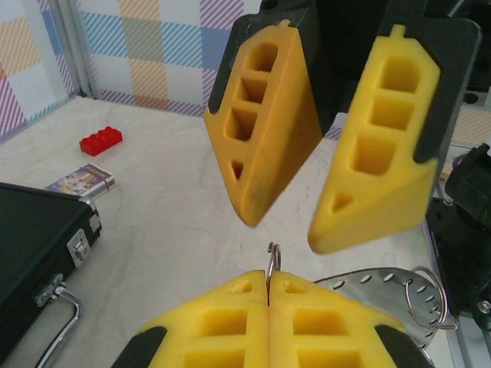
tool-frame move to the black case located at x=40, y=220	24.6 centimeters to the left, then 13.8 centimeters down, then 22.8 centimeters forward
